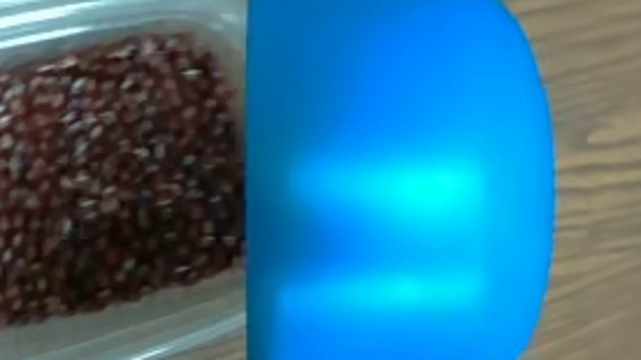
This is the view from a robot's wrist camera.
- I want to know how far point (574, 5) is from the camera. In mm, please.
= 376
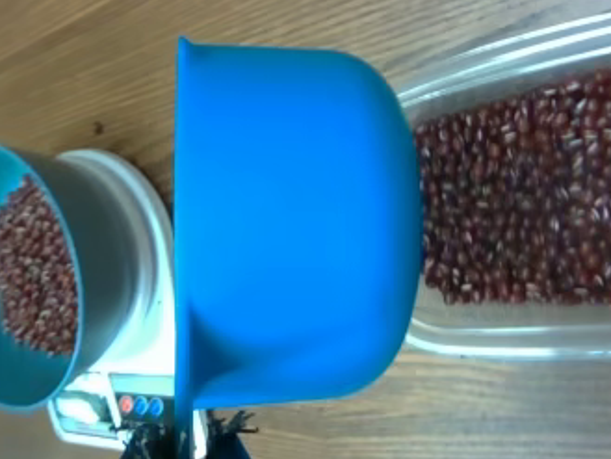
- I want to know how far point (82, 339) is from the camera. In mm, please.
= 312
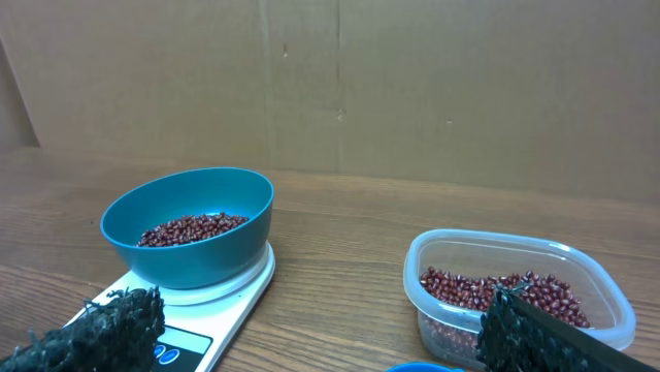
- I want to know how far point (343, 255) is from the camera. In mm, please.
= 419
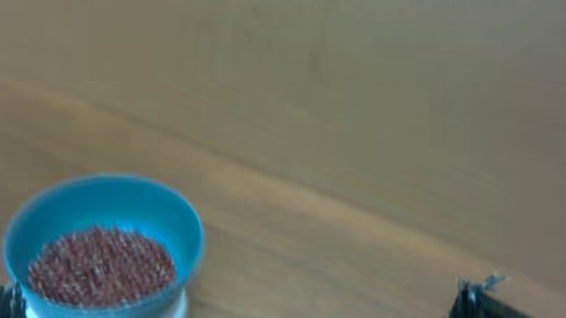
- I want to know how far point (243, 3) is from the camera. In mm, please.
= 596
